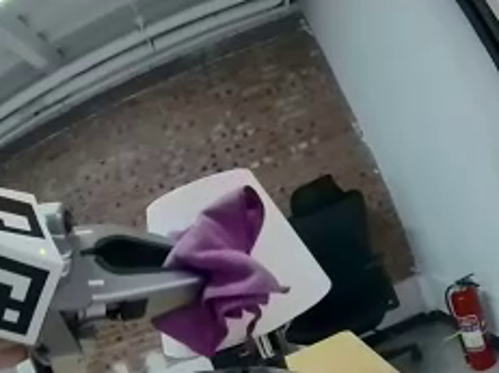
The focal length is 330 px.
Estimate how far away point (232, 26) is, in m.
2.311
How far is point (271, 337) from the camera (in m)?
0.396
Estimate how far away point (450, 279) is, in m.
1.703
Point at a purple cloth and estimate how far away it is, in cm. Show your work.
Position in the image: (214, 246)
Edges: (169, 335), (258, 235)
Span in pixels = sqrt((258 - 169)^2 + (335 - 235)^2) = 134 px
Physical span ≈ 11.7 cm
Distance from the camera = focal length * physical span / span in pixels = 330 * 11.7 / 134 = 28.8 cm
